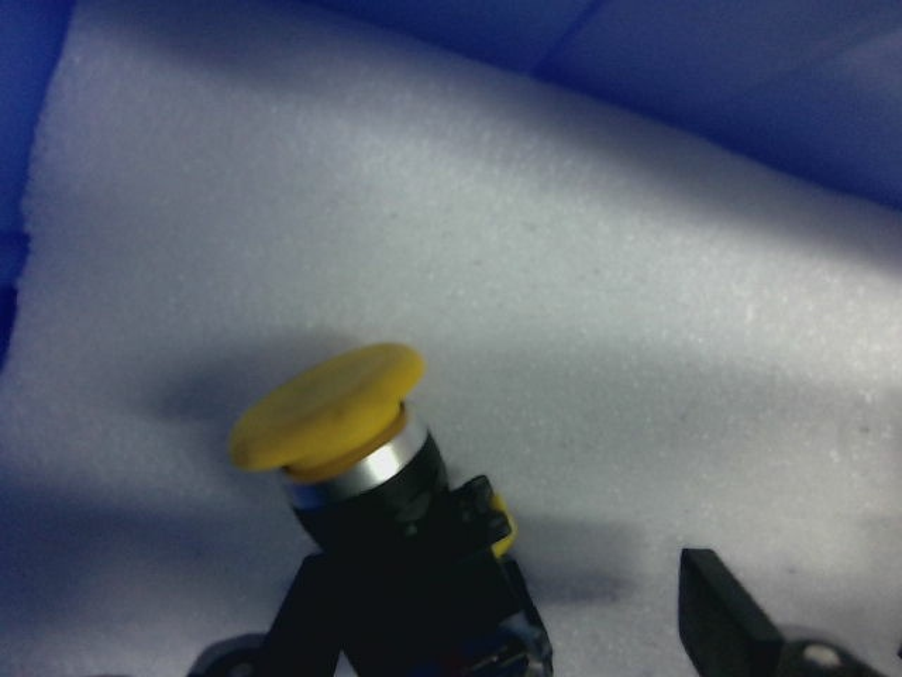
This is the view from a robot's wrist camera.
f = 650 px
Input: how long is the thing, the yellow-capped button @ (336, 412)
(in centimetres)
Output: 4.3 centimetres
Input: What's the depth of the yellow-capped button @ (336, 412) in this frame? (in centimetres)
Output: 11.5 centimetres
